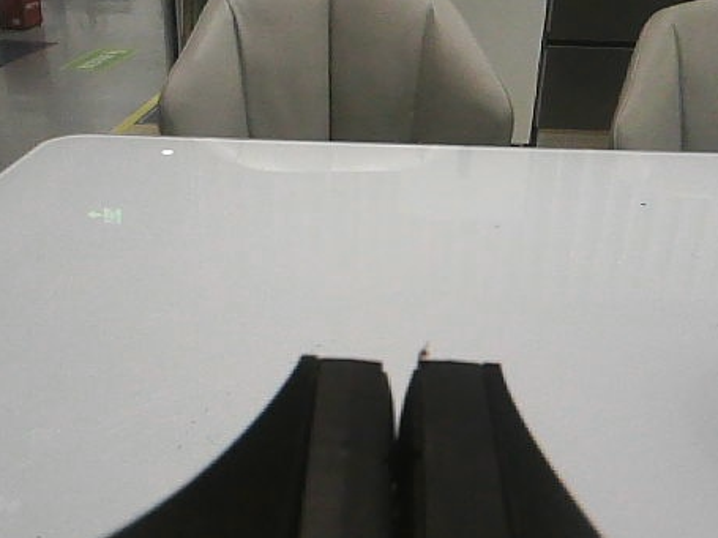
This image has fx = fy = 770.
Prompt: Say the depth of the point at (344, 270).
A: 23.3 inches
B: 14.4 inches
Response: A

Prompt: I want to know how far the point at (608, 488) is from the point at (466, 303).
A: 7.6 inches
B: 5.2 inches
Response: A

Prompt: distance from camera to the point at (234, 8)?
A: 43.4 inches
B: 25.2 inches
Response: A

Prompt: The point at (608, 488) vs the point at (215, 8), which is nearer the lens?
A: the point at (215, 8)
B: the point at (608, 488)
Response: B

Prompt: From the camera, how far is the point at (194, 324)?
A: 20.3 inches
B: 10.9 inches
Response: A

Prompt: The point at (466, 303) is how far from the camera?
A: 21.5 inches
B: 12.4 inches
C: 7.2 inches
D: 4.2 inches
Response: A

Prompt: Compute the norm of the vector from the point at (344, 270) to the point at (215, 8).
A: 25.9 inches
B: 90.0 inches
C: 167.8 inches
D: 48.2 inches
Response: A

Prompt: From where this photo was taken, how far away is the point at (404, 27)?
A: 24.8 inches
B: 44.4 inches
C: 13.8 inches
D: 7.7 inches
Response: B

